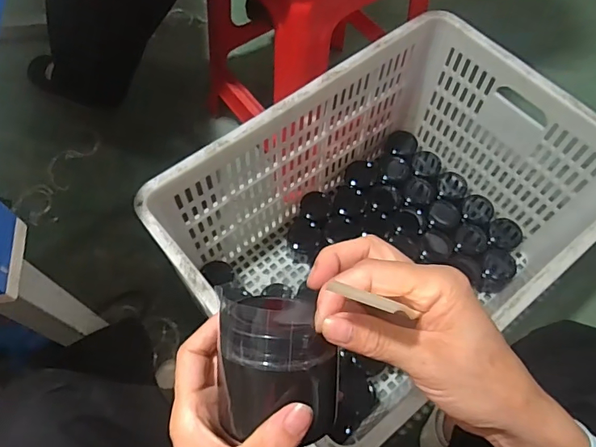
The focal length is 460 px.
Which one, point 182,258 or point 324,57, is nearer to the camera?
point 182,258

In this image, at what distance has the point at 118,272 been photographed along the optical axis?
915 millimetres

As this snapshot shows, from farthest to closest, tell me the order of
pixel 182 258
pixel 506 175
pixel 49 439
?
pixel 506 175 > pixel 182 258 > pixel 49 439

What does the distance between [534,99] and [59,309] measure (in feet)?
2.345

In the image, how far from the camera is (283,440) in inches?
8.73

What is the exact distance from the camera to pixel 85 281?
0.895 m

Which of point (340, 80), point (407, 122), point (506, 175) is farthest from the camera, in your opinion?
point (407, 122)

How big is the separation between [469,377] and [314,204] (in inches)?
28.89

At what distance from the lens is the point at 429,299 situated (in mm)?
231

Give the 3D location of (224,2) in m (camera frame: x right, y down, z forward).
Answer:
(-0.140, -0.422, 0.888)

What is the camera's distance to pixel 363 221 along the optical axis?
0.897 meters

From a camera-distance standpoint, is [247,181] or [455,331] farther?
[247,181]

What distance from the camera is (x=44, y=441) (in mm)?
383

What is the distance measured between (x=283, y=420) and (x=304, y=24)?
59.1 cm

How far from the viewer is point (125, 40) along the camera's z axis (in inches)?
36.71

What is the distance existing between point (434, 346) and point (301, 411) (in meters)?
0.072

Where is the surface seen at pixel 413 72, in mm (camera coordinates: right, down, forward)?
(213, -278, 856)

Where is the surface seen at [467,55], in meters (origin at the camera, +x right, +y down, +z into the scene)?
(0.278, -0.276, 0.766)

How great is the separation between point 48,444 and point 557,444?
38.0 cm

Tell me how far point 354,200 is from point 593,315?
0.584 m

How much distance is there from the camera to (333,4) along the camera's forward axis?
2.184 feet

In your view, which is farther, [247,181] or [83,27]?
[83,27]

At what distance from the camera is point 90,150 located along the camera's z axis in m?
1.033
